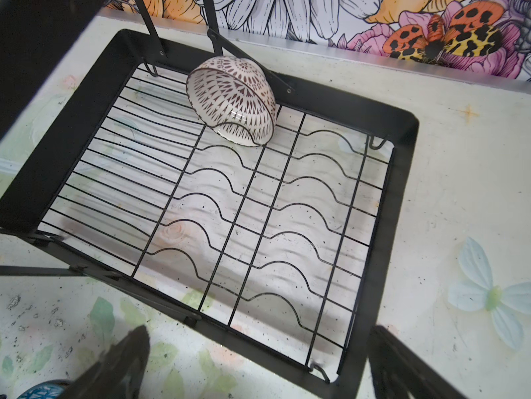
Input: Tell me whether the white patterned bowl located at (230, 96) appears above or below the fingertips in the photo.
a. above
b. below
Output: a
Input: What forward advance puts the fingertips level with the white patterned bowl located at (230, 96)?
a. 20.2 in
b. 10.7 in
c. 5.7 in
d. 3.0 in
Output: b
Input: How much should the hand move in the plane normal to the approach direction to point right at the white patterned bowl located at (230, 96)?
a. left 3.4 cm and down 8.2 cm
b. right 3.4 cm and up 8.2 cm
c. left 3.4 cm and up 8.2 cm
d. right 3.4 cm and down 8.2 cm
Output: c
